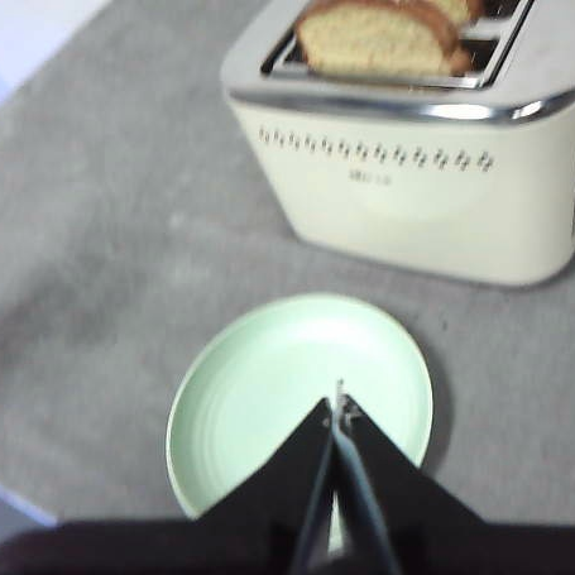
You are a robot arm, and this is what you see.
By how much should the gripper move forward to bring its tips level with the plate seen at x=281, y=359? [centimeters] About 29.1 cm
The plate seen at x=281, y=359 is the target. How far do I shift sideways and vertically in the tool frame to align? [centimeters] Left 4.4 cm, then down 13.5 cm
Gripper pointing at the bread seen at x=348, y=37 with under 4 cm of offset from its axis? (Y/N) N
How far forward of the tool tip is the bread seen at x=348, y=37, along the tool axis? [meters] About 0.258 m
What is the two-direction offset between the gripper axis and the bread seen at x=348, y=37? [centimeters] Right 0.7 cm, then up 9.6 cm
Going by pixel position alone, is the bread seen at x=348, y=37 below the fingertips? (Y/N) N
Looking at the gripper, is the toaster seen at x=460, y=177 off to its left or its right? Right
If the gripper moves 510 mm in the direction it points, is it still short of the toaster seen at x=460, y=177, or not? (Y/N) N
